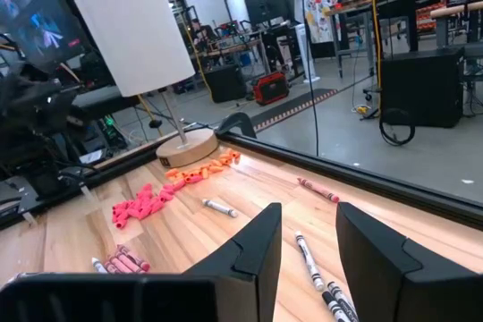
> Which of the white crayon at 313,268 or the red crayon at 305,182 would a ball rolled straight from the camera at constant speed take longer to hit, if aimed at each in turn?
the red crayon
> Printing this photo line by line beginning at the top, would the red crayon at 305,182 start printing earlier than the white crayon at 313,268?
yes
